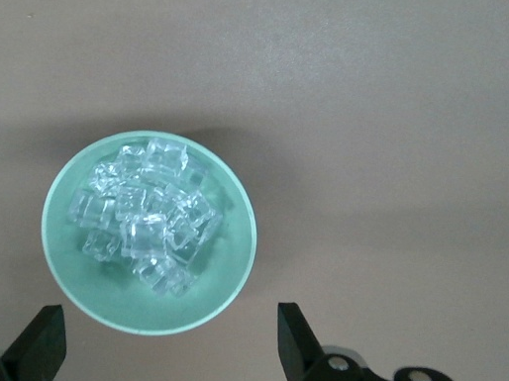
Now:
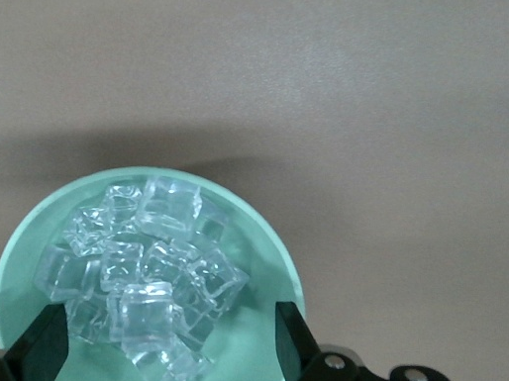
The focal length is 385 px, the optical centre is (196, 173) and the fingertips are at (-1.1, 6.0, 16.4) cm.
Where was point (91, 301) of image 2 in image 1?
[108, 230]
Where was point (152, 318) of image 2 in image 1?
[152, 239]
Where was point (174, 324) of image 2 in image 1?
[167, 243]
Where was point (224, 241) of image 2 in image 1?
[205, 189]
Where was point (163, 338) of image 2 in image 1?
[160, 252]
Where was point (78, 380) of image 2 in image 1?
[98, 288]
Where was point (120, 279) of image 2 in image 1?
[129, 213]
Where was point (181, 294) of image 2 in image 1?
[173, 224]
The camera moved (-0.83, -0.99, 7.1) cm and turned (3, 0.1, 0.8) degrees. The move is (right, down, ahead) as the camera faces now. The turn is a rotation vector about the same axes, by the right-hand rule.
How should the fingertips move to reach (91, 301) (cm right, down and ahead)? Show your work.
Same point in image 1: (108, 230)
Lens distortion: small
Corrected for the turn = (108, 230) rotated by (-3, -0.1, -0.8) degrees = (107, 252)
Disparity in y = 252 - 301 = -49 px
Pixels from centre = 252 - 173 = 79 px
Depth = (focal length * move down - pixels from centre * move ahead) / disparity = (385 * (-0.99) - 79 * 7.1) / (-49) = (-381.15 - 560.9) / (-49) = -942.05 / (-49) = 19.2 cm
Right of the camera = (x - centre x) * depth / focal length = (91 - 196) * 19.2 / 385 = -5.2 cm
Down from the camera = (y - centre y) * depth / focal length = (301 - 173) * 19.2 / 385 = 6.4 cm
From the fingertips = (right, down, depth) - fingertips = (-5.2, 6.4, 19.2) - (-1.1, 6.0, 16.4) = (-4.1, 0.4, 2.8) cm
Between the fingers? no
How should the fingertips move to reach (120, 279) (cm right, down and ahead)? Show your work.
Same point in image 1: (129, 213)
Lens distortion: small
Corrected for the turn = (129, 213) rotated by (-3, -0.1, -0.8) degrees = (129, 234)
Disparity in y = 234 - 279 = -45 px
Pixels from centre = 234 - 173 = 61 px
Depth = (focal length * move down - pixels from centre * move ahead) / disparity = (385 * (-0.99) - 61 * 7.1) / (-45) = (-381.15 - 433.1) / (-45) = -814.25 / (-45) = 18.1 cm
Right of the camera = (x - centre x) * depth / focal length = (120 - 196) * 18.1 / 385 = -3.6 cm
Down from the camera = (y - centre y) * depth / focal length = (279 - 173) * 18.1 / 385 = 5.0 cm
From the fingertips = (right, down, depth) - fingertips = (-3.6, 5.0, 18.1) - (-1.1, 6.0, 16.4) = (-2.5, -1.0, 1.7) cm
Between the fingers? no
